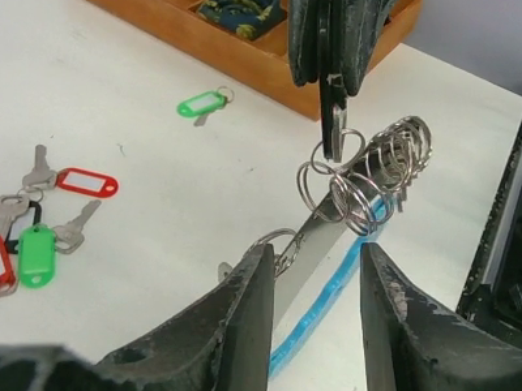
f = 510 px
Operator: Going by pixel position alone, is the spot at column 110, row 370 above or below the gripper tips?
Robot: The spot at column 110, row 370 appears below the gripper tips in the frame.
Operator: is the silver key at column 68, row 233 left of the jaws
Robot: Yes
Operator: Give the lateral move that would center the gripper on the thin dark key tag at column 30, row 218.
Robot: From here, 21.1 centimeters to the left.
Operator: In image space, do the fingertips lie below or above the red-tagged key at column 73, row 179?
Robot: In the image, the fingertips are below the red-tagged key at column 73, row 179.
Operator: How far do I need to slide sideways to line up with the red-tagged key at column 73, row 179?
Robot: 19.6 centimeters to the left, more or less.
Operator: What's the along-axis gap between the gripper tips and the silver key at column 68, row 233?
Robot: Still 13.1 centimeters.
